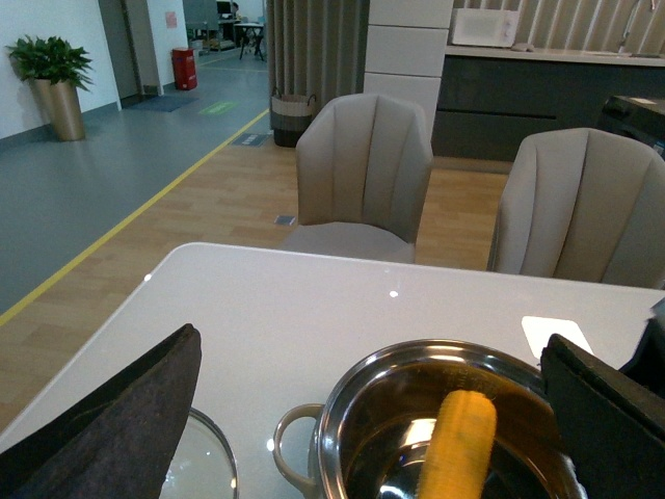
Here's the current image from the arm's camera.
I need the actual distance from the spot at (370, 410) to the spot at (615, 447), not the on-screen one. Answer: approx 314 mm
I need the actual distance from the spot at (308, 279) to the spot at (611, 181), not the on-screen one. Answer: approx 813 mm
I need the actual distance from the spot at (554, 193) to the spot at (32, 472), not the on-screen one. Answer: approx 1169 mm
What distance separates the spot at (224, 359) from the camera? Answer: I'd estimate 577 mm.
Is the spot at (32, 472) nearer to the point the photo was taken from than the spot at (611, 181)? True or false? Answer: True
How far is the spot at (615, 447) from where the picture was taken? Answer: Looks like 77 mm.
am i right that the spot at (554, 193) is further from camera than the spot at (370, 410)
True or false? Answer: True
